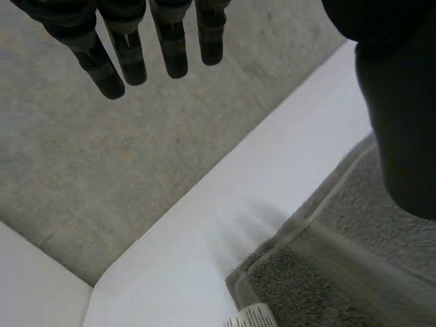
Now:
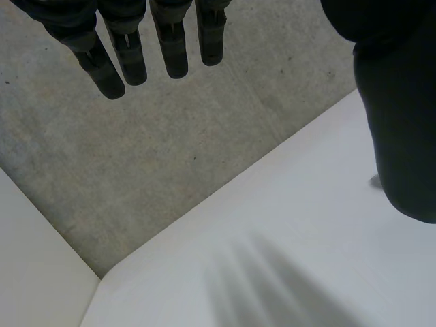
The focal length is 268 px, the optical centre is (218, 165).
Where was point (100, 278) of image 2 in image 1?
[92, 286]
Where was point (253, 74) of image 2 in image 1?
[231, 38]
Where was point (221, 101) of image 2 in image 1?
[199, 74]
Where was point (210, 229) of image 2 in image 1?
[208, 221]
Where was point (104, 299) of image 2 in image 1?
[99, 312]
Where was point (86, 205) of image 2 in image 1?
[62, 210]
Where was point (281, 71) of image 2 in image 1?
[261, 32]
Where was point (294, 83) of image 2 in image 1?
[277, 44]
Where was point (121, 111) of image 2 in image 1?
[85, 97]
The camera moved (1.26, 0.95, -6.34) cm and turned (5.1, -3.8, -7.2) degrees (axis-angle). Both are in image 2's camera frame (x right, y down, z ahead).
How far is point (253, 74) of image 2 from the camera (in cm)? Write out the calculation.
In image 1: (231, 38)
Lens distortion: small
With the camera's turn undone = (231, 38) rotated by (-5.1, 3.8, 7.2) degrees = (262, 69)
Shift in x = 262 - 253 = 9 px, too small to triangulate
Estimated depth: about 66.7 cm
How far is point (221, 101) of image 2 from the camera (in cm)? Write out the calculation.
In image 1: (199, 74)
Lens distortion: small
With the camera's turn undone = (199, 74) rotated by (-5.1, 3.8, 7.2) degrees = (227, 99)
Shift in x = 227 - 221 = 6 px, too small to triangulate
Estimated depth: about 66.0 cm
